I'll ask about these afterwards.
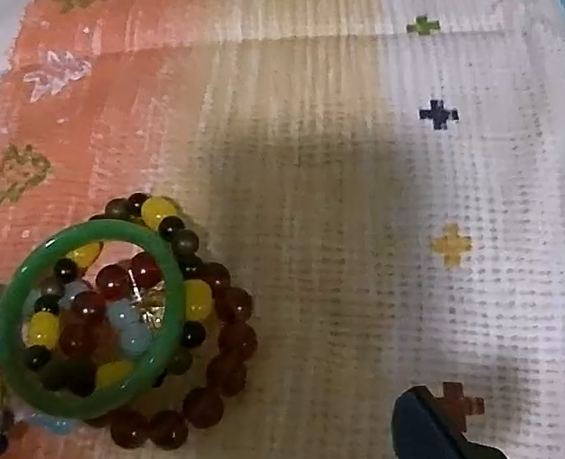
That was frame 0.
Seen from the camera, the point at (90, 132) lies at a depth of 232 mm.
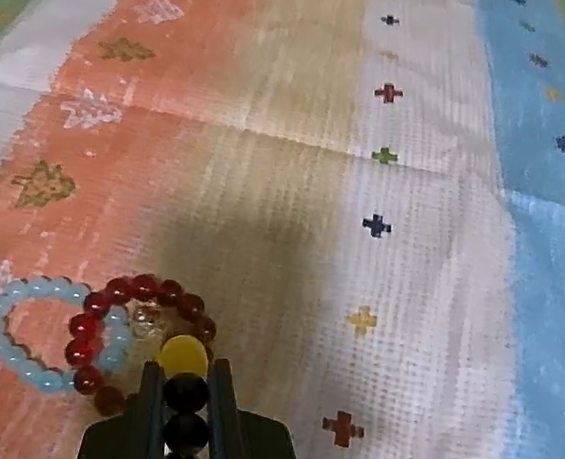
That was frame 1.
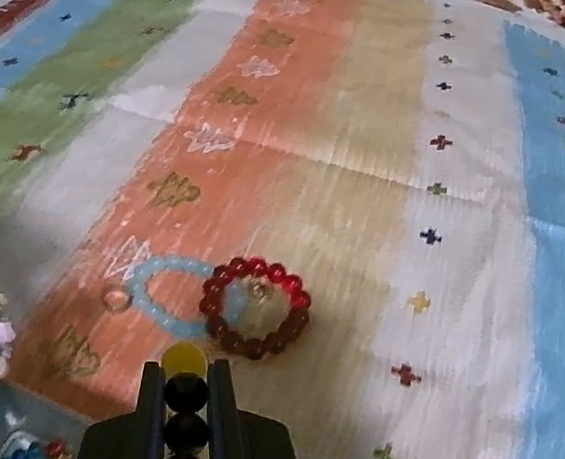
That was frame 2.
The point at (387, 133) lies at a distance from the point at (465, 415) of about 262 mm.
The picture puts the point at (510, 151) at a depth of 458 mm.
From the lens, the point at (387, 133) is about 460 mm away.
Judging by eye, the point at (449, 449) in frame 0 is 88 mm from the camera.
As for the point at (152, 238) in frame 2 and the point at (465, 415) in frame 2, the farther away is the point at (152, 238) in frame 2.
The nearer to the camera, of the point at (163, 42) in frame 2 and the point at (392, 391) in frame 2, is the point at (392, 391) in frame 2.
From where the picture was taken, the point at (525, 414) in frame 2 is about 284 mm away.
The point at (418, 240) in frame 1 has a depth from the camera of 289 mm.
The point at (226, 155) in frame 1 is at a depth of 311 mm.
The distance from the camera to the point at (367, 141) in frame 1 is 331 mm.
